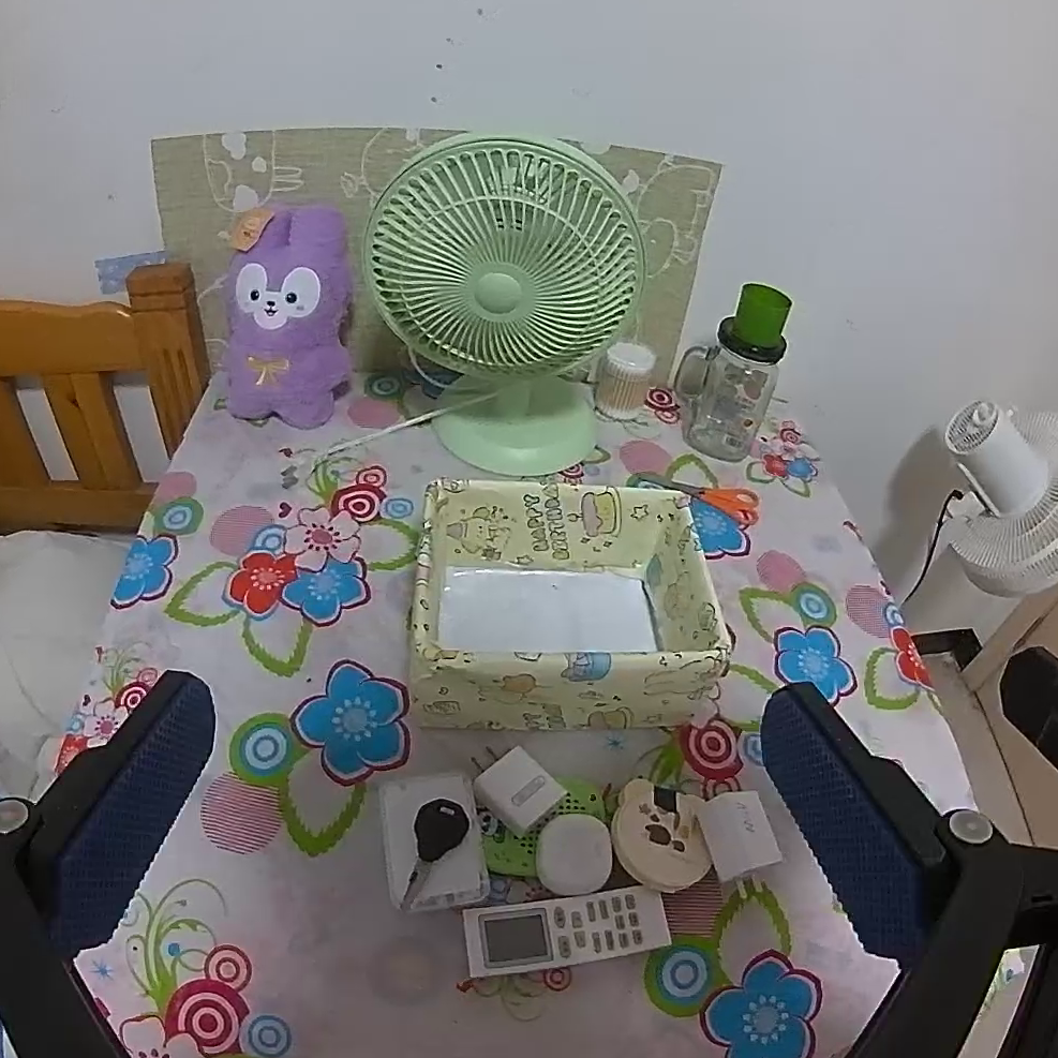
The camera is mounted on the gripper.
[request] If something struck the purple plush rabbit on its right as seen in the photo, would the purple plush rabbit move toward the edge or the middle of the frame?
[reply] the edge
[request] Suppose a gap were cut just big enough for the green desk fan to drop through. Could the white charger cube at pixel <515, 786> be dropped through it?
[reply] yes
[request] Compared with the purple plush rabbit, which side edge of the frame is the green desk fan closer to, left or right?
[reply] right
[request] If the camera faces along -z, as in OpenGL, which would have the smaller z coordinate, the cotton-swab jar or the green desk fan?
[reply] the cotton-swab jar
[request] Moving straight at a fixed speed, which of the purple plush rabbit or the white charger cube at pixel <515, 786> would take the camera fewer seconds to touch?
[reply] the white charger cube
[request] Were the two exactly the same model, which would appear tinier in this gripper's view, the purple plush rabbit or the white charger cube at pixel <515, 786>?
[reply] the purple plush rabbit
